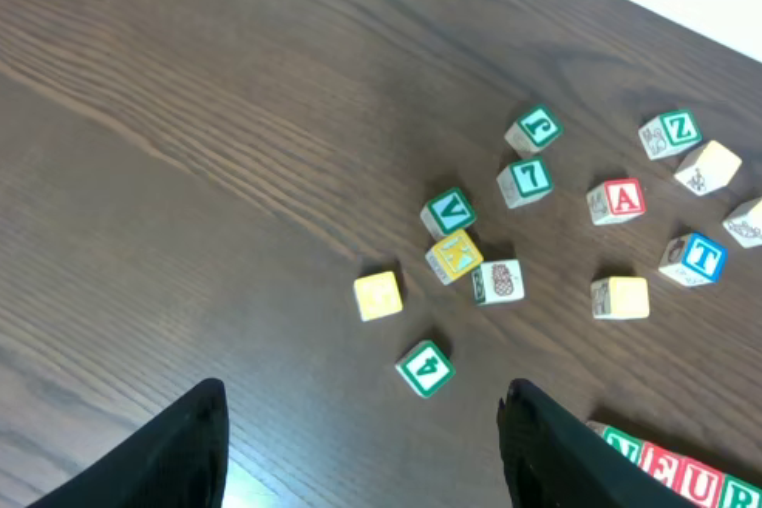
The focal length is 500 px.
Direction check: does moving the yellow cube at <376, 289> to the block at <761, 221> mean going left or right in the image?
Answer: right
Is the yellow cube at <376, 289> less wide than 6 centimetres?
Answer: yes
